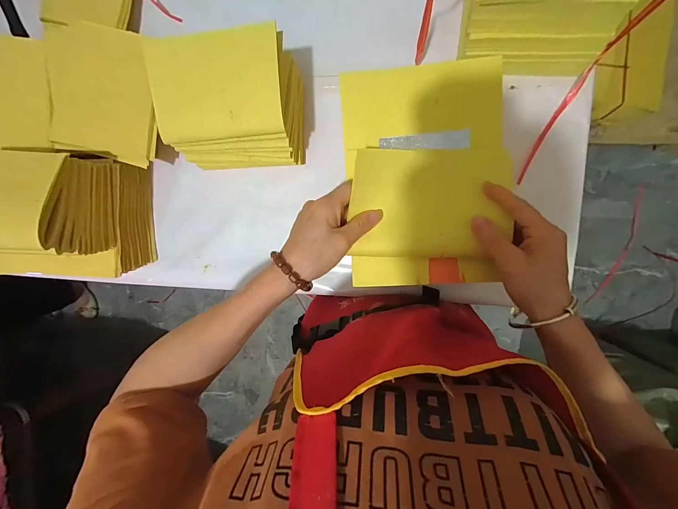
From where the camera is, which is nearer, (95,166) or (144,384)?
(144,384)

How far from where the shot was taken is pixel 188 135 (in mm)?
377

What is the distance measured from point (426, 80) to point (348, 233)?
0.18m

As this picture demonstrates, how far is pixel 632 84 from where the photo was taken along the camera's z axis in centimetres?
93.4

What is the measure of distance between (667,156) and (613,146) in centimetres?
20.6

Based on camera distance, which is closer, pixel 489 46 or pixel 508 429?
pixel 508 429

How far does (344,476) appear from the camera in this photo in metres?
0.16

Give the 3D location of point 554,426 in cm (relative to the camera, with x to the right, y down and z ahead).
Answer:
(13.2, 10.5, 18.4)

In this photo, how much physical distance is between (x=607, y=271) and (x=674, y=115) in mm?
600

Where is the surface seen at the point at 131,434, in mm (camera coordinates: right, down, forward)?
(-160, 138, 231)

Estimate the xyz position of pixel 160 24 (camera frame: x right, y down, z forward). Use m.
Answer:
(-0.274, -0.351, 0.459)

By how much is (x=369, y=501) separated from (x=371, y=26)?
699mm

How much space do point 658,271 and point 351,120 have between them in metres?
1.65

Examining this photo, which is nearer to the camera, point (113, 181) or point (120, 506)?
point (120, 506)

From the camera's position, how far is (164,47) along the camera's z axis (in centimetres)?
34.1

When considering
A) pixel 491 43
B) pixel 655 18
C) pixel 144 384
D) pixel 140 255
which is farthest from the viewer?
pixel 655 18

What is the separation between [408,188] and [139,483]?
12.48 inches

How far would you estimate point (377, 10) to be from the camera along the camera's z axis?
0.56 meters

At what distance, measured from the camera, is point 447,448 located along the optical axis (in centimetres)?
17.3

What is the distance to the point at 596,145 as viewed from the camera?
1.19m

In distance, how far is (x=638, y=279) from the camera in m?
1.28

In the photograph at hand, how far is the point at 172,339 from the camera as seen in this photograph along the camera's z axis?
28.7 cm

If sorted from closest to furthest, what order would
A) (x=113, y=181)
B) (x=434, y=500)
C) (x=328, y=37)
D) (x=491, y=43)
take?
(x=434, y=500) → (x=491, y=43) → (x=113, y=181) → (x=328, y=37)
